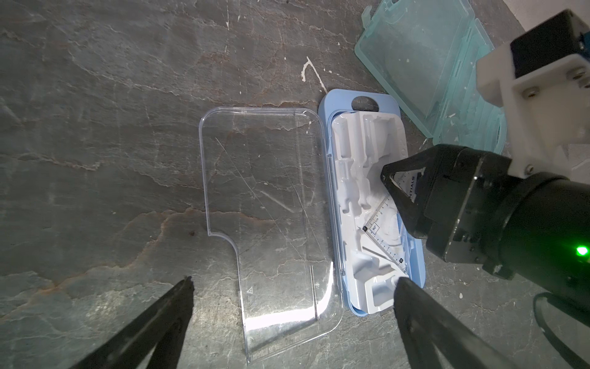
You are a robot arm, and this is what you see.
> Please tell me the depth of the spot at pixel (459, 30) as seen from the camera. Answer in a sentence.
The camera's distance to the spot at pixel (459, 30) comes out to 33.9 centimetres.
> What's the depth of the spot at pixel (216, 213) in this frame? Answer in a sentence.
The camera is separated from the spot at pixel (216, 213) by 15.6 centimetres.
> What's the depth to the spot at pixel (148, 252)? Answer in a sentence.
In this image, the depth of the spot at pixel (148, 252) is roughly 13.6 centimetres.
